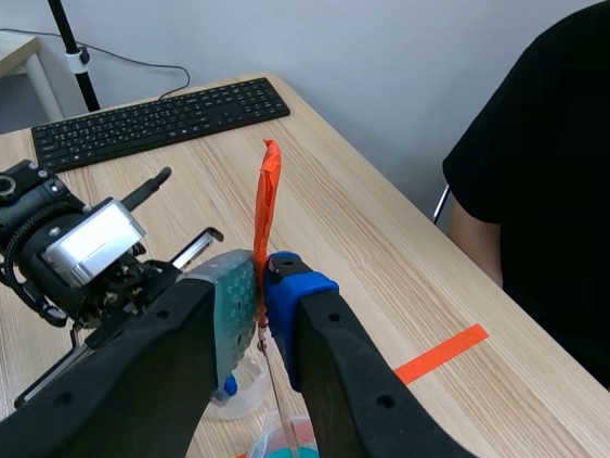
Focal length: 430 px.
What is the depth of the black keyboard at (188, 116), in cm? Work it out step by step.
True size ≈ 41.8 cm
Endpoints: (36, 152), (278, 95)
Apparent size = √((278 − 36)² + (152 − 95)²) = 249 px
Depth = focal length × true size / apparent size = 430 × 41.8 / 249 = 72.2 cm
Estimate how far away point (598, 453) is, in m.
0.41
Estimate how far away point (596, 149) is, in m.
0.46
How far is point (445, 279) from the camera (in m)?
0.54
